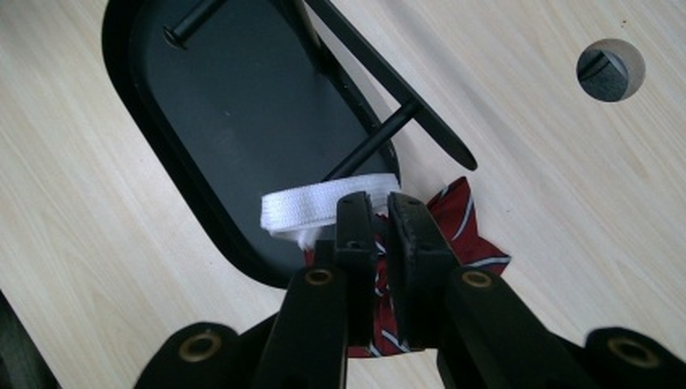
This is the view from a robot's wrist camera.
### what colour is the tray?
The tray is black.

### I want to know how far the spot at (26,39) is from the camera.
31.4 centimetres

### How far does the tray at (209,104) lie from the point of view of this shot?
29.6 centimetres

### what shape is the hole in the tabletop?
The hole is round.

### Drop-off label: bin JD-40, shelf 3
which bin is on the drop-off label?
JD-40

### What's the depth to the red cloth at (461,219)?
24.9 centimetres

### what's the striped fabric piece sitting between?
the gripper's jaws

